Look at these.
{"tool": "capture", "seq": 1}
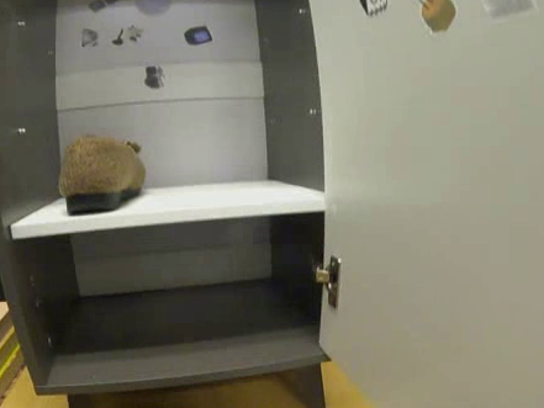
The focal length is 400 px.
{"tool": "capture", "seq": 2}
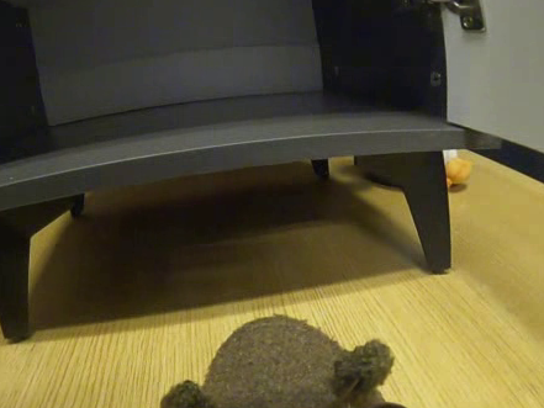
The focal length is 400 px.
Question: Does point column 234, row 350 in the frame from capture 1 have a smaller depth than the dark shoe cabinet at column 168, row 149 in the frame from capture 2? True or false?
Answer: False.

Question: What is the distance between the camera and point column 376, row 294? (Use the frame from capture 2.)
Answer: Approximately 25.4 centimeters.

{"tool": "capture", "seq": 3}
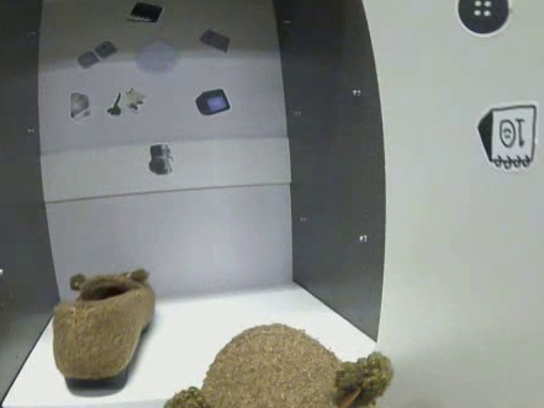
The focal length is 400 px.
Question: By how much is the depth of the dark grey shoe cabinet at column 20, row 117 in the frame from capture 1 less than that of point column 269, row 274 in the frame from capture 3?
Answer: 20.4 centimeters.

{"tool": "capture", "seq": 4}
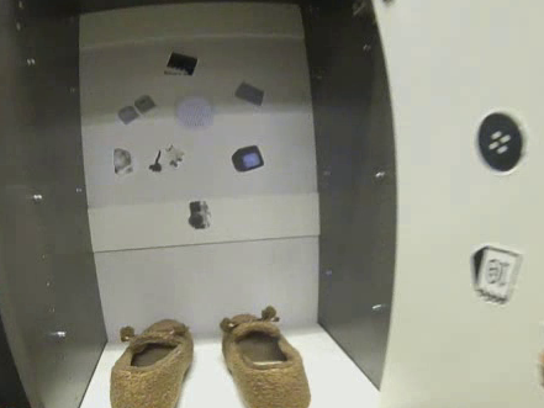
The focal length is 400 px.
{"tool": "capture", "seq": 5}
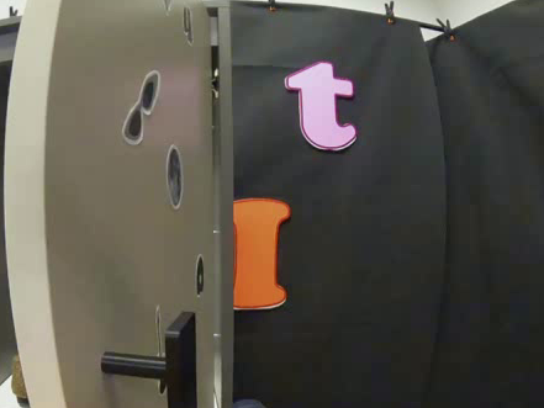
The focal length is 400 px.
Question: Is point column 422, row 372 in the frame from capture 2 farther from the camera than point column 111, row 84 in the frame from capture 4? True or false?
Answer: False.

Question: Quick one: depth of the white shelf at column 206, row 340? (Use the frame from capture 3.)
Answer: Approximately 37.1 centimeters.

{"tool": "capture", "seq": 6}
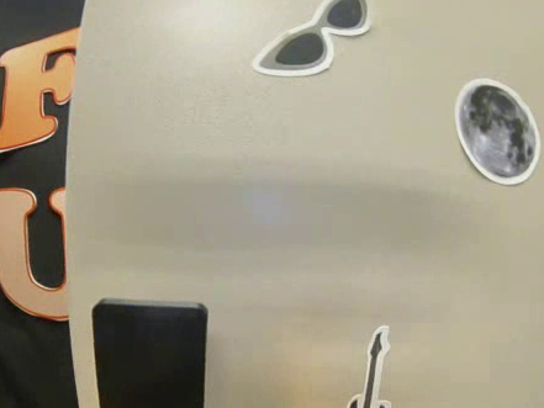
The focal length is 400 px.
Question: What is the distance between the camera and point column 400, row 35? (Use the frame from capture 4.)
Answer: Approximately 31.5 centimeters.

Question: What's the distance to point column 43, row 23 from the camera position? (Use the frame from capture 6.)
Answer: Approximately 76.0 centimeters.

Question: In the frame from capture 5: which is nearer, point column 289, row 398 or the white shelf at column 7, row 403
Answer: The white shelf at column 7, row 403.

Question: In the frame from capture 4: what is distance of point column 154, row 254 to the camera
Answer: Approximately 57.7 centimeters.

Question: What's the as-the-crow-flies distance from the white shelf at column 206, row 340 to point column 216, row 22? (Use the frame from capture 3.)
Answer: Approximately 50.6 centimeters.

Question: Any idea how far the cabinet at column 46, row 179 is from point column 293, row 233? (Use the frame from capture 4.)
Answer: Approximately 37.0 centimeters.

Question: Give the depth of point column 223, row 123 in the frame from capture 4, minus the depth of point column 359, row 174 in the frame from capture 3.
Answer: 20.7 centimeters.

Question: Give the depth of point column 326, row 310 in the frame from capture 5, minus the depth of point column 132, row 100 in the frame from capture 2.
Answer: 59.2 centimeters.

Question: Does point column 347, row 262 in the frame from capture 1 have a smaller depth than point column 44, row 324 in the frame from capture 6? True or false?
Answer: True.

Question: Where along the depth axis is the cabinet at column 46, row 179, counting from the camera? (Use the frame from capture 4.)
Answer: Approximately 38.0 centimeters.

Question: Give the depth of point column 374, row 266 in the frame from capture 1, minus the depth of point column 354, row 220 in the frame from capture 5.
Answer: -71.1 centimeters.

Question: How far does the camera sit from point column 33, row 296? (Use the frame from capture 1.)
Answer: Approximately 36.3 centimeters.

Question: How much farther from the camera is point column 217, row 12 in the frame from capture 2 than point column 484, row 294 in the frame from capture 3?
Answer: 19.4 centimeters.

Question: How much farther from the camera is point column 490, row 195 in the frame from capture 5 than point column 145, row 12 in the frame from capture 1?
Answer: 39.7 centimeters.

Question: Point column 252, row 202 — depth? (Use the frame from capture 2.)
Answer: Approximately 41.3 centimeters.

